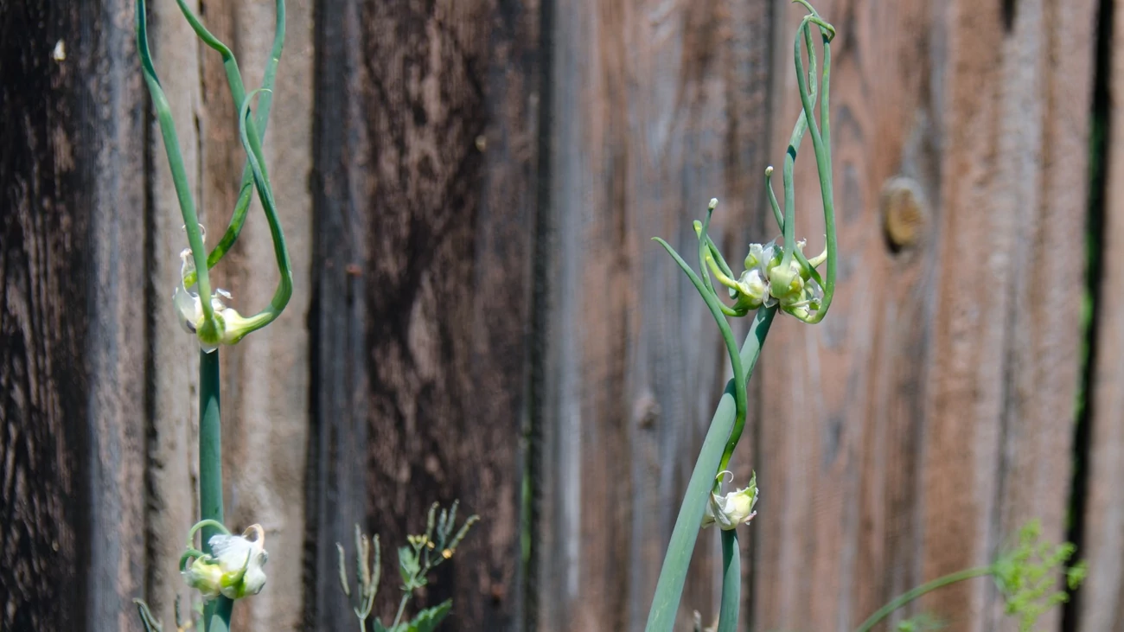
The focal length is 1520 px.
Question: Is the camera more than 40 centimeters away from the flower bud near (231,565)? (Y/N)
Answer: Y

